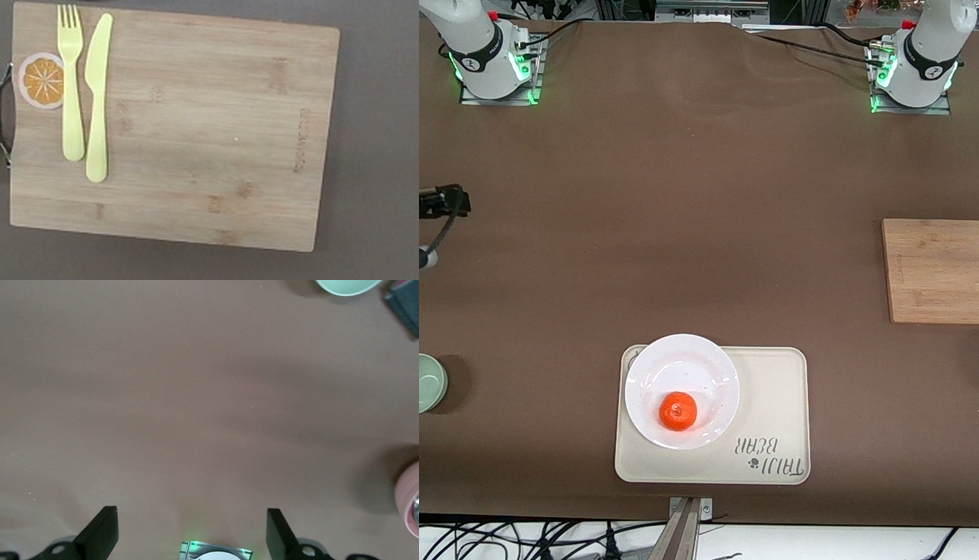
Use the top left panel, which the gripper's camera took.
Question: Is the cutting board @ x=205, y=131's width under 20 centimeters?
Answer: Nope.

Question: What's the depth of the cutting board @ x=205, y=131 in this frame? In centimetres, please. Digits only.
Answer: 59.6

